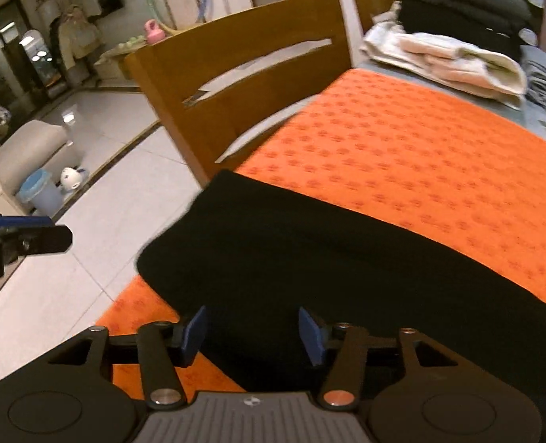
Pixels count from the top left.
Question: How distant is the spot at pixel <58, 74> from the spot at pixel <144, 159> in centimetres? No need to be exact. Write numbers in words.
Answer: three hundred fifty-four centimetres

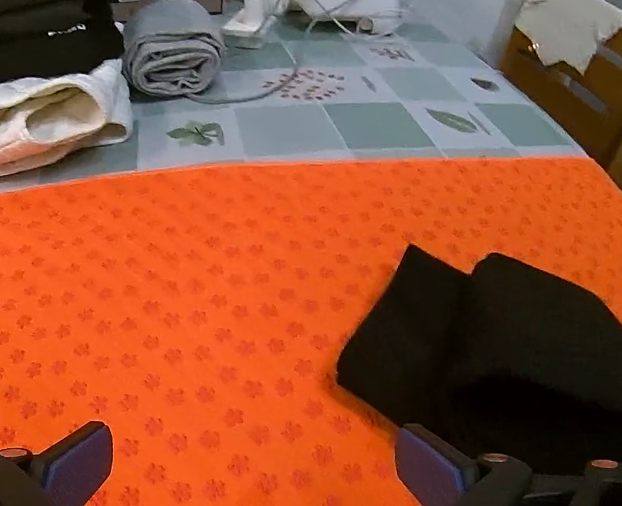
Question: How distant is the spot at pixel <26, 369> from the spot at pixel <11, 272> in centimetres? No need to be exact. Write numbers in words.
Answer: ten centimetres

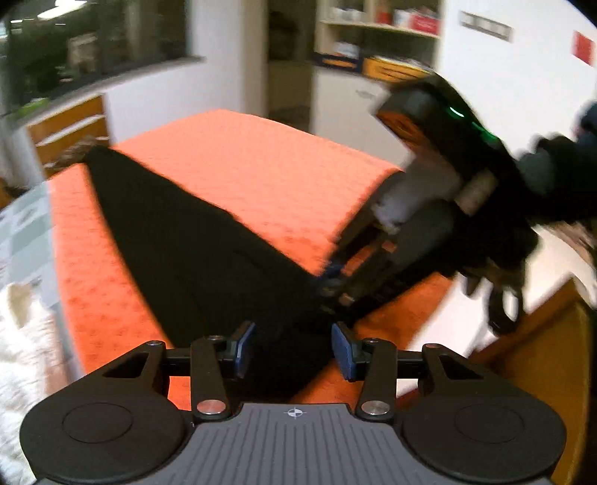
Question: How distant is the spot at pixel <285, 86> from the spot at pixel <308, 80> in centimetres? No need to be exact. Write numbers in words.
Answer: twenty-six centimetres

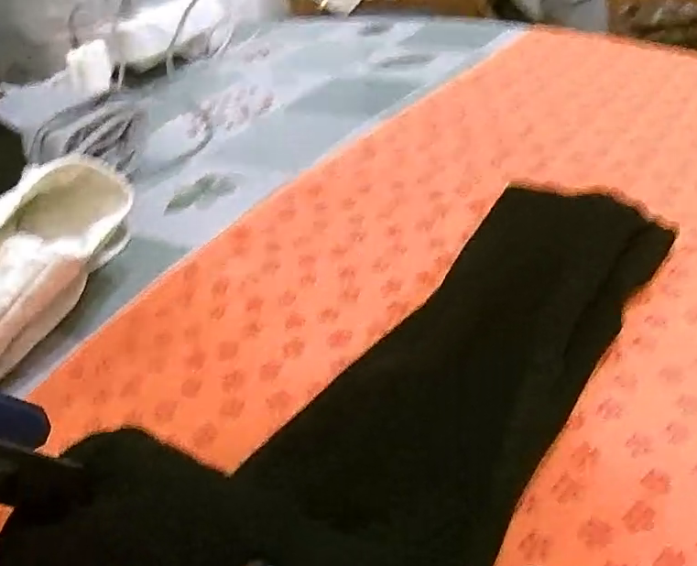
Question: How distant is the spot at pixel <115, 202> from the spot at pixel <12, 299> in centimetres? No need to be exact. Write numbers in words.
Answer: nine centimetres

